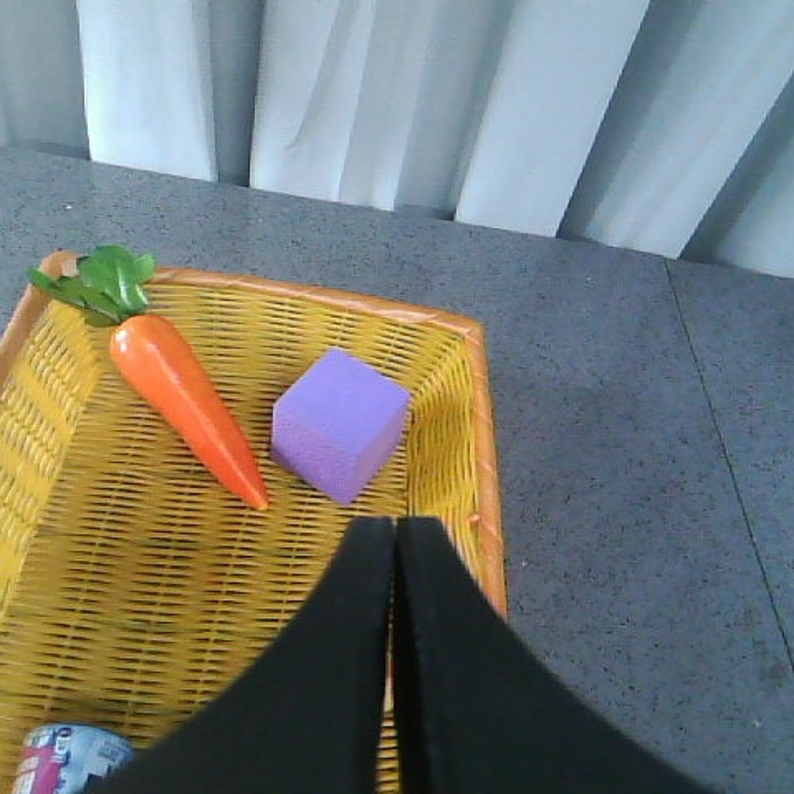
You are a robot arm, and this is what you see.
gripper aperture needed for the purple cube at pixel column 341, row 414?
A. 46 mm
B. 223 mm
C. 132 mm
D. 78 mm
D.
